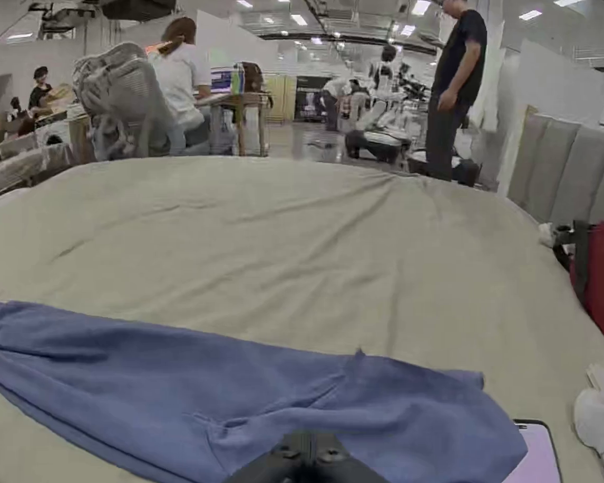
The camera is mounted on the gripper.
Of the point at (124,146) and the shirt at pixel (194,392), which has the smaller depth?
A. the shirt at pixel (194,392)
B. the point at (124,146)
A
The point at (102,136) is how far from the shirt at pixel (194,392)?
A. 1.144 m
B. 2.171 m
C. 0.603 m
B
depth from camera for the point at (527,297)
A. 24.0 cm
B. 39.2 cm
B
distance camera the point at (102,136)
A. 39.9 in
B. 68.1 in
B
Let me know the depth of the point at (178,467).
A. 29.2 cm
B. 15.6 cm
B
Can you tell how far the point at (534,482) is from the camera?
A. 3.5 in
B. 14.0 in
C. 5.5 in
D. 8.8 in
C
